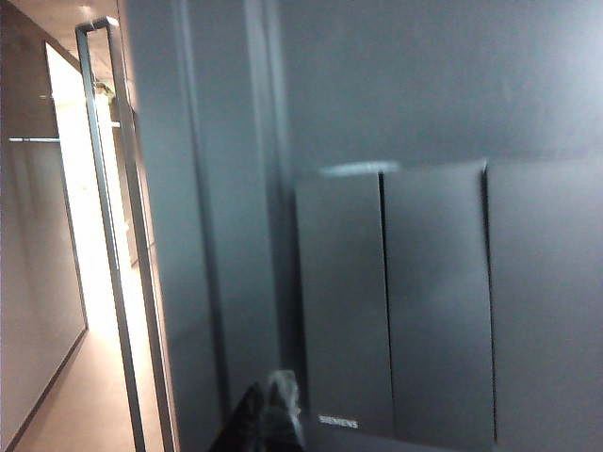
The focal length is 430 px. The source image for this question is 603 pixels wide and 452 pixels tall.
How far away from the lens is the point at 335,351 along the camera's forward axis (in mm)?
144

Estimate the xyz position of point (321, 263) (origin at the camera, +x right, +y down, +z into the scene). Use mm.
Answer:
(5, 13, 142)

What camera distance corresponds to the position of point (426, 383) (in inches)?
5.25

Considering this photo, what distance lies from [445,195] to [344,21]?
68 millimetres

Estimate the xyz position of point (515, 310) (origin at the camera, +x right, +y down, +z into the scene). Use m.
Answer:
(0.058, 0.024, 0.119)

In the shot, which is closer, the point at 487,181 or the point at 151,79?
the point at 487,181

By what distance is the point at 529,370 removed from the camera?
0.12 m

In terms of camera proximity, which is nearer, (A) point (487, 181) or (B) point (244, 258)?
(A) point (487, 181)

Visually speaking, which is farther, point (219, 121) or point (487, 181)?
point (219, 121)

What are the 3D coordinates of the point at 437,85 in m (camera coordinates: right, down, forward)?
(0.041, -0.044, 0.136)

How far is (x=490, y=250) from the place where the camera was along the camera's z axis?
120 millimetres

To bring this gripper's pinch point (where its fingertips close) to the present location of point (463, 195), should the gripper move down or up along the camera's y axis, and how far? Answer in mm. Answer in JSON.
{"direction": "up", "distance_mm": 45}

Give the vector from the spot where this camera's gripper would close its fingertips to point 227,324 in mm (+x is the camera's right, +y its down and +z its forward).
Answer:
(-21, 1, 68)

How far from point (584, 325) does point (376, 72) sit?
9.6 cm

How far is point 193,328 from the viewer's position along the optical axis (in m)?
0.17

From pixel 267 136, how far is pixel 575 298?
10.6 cm

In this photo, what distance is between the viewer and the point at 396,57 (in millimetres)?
139

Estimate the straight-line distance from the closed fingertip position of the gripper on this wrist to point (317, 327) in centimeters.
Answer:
5.2

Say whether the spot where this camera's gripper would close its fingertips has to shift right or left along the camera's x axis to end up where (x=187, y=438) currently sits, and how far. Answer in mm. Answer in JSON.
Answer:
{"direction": "left", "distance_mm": 40}

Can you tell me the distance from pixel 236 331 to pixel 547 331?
0.10 metres

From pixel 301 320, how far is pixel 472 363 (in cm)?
6.1

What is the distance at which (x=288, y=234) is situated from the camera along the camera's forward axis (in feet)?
0.51

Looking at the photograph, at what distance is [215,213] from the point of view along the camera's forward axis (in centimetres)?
15.9

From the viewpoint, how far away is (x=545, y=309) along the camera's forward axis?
11.6 cm

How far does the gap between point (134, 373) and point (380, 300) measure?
1527mm
